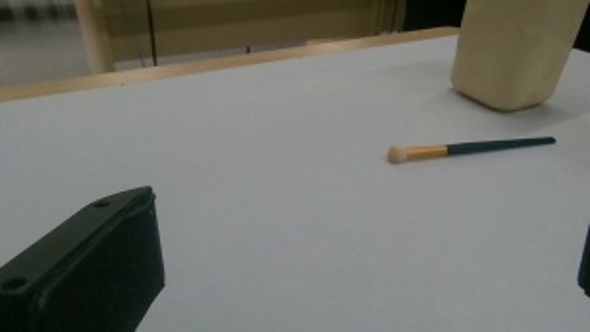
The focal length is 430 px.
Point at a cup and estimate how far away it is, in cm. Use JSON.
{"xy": [526, 6], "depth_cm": 34.7}
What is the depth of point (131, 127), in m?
0.331
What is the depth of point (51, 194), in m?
0.253
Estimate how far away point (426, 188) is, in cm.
29.1
